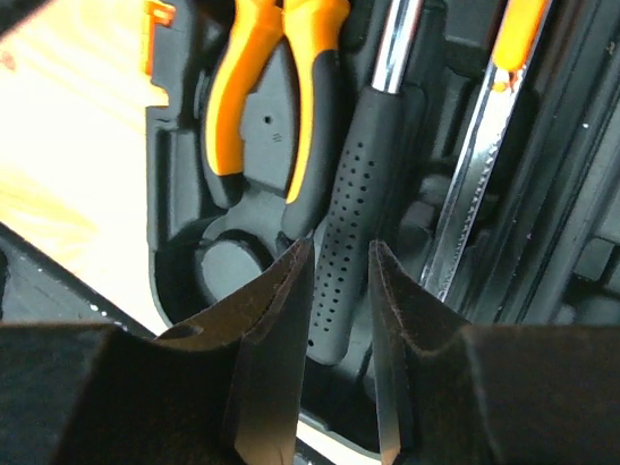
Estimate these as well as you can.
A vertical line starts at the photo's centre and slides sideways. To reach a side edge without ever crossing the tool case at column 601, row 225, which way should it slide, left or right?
left

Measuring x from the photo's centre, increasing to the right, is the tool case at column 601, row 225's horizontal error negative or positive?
positive

